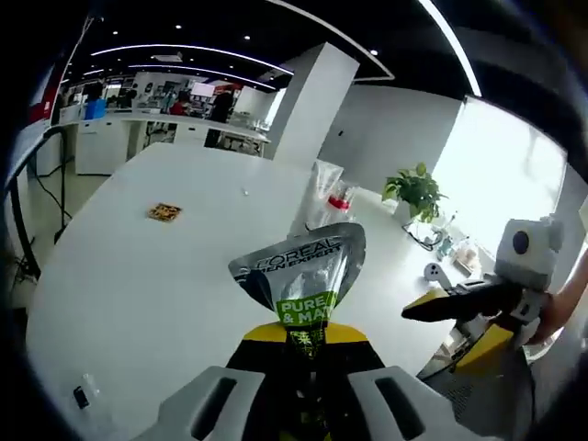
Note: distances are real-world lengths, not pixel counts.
The vector from the spot at pixel <422, 106> to the spot at pixel <166, 198> has a length of 3.15m.
The camera is separated from the spot at pixel <233, 337> by 0.19m.
Of the pair the spot at pixel <435, 94> and the spot at pixel <412, 92>, the one farther out is the spot at pixel <412, 92>.
From the lens, the spot at pixel <422, 106> is about 1.98m away.
From the viewpoint of this photo, the spot at pixel <346, 198> is 0.35m away.
The spot at pixel <166, 198> has a depth from the camera of 0.36m.
